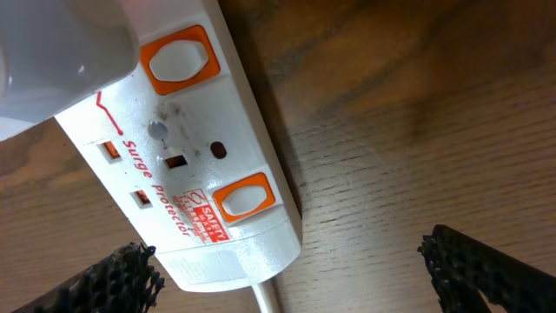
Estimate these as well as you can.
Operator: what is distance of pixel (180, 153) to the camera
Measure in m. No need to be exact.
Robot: The camera is 0.10 m from pixel (180, 153).
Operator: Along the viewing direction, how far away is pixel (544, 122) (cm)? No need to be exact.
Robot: I'd say 10 cm.
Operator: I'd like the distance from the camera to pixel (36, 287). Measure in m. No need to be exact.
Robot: 0.20 m.
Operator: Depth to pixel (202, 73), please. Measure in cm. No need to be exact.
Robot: About 9 cm.
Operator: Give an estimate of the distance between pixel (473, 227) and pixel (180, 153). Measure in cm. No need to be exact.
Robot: That's roughly 14 cm.
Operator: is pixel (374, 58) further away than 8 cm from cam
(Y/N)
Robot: Y.
